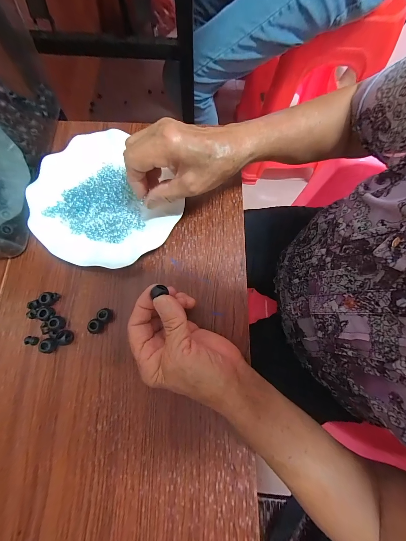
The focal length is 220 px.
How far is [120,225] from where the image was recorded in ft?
0.904

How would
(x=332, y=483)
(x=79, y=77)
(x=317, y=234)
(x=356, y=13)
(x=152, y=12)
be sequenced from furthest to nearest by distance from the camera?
(x=152, y=12), (x=79, y=77), (x=356, y=13), (x=317, y=234), (x=332, y=483)

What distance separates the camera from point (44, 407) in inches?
8.73

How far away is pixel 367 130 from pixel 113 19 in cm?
197.0

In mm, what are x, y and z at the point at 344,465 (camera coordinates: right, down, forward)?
(131, 181, 204)

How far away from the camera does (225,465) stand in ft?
0.700

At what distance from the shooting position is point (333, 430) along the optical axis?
0.316 metres

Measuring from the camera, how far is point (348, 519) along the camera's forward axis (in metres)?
0.191

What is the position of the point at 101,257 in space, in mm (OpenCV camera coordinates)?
(-115, -15, 251)

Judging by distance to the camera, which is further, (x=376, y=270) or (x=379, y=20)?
(x=379, y=20)

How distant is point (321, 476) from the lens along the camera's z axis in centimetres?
19.0

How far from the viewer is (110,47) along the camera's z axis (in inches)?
17.58

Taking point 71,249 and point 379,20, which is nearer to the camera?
point 71,249

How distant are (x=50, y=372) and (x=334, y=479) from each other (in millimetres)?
287

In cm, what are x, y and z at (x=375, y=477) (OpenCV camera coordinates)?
(16.5, 19.8, 21.0)

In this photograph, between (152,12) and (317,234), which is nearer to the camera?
(317,234)

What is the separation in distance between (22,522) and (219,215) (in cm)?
36.3

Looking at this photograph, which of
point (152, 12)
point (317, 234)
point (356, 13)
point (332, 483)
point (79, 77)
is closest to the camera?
point (332, 483)

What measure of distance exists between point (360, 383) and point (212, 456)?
160mm

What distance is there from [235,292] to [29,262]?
0.252m

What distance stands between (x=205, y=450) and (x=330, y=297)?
20.1 cm

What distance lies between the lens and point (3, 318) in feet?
0.823

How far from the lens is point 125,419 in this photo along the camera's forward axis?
0.735ft
